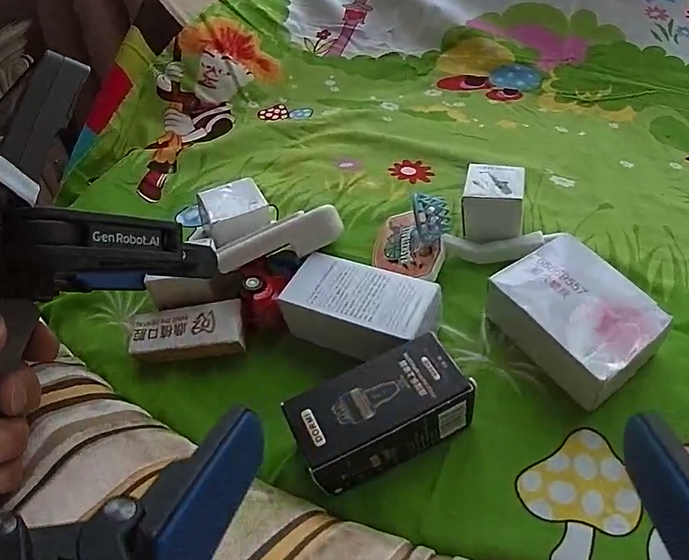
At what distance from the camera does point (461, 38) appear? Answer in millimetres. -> 501 millimetres
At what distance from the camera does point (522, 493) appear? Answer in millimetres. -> 202 millimetres
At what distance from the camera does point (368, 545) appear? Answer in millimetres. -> 172 millimetres
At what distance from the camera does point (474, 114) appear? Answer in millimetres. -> 452 millimetres
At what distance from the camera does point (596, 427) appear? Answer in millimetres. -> 214 millimetres
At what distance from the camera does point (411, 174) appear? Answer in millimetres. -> 389 millimetres
